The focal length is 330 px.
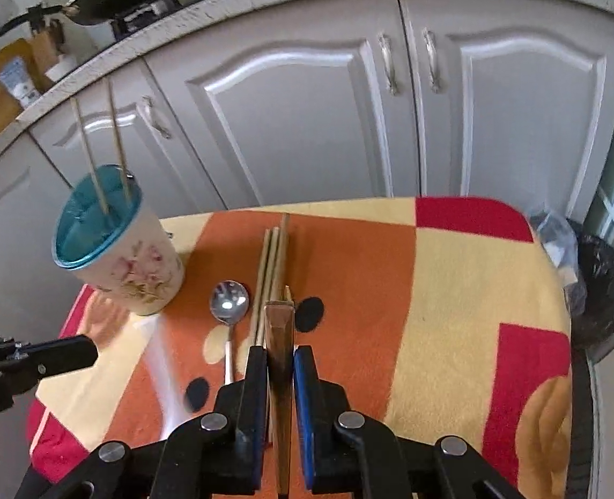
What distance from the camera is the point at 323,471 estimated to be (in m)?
0.065

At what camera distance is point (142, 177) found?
0.711 m

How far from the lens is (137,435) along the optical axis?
9.70 inches

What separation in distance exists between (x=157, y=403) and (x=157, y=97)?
1.760 feet

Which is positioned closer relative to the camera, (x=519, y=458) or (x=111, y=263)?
(x=519, y=458)

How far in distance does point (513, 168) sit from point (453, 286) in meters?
0.438

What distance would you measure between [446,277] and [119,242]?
0.982 feet

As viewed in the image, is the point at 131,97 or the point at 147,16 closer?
the point at 131,97

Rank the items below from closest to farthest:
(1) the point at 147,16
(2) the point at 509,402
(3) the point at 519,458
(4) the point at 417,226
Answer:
1. (3) the point at 519,458
2. (2) the point at 509,402
3. (4) the point at 417,226
4. (1) the point at 147,16

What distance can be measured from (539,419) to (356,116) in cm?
51.3

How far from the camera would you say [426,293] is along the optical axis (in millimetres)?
279

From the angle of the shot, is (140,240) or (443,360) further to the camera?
(140,240)

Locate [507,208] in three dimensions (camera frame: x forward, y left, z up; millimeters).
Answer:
(316, -222, 48)

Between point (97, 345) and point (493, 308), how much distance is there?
1.407ft

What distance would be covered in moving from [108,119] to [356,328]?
0.659 metres

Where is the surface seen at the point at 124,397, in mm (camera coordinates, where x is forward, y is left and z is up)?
(277, 186, -151)

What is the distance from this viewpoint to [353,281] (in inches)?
12.09

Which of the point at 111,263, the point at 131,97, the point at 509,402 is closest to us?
the point at 509,402

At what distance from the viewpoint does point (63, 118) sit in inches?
22.48

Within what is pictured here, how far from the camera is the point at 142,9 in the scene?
0.635m

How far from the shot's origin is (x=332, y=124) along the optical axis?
1.838ft

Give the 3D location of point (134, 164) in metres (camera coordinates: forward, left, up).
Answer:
(0.682, 0.397, 0.205)

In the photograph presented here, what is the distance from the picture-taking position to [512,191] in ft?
1.937
